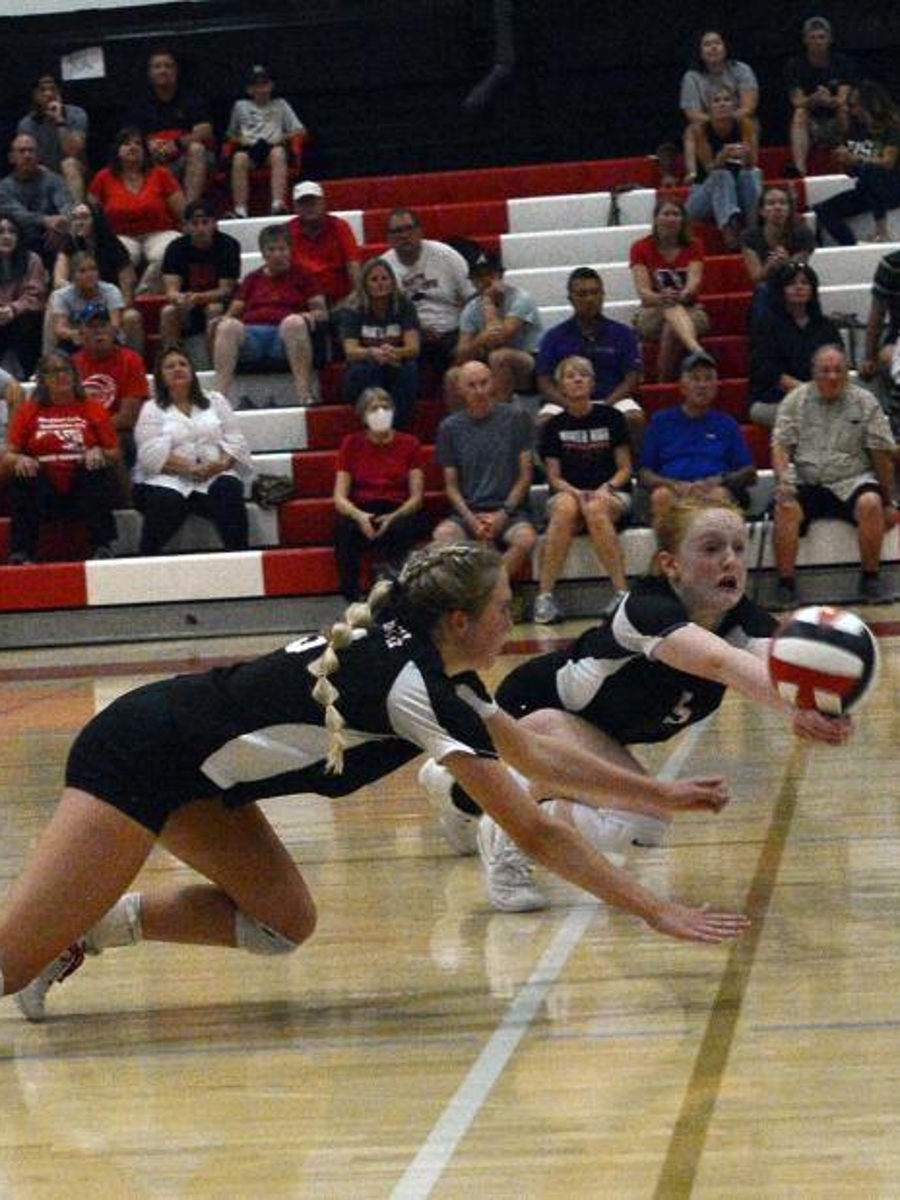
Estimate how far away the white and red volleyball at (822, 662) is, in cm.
515.2
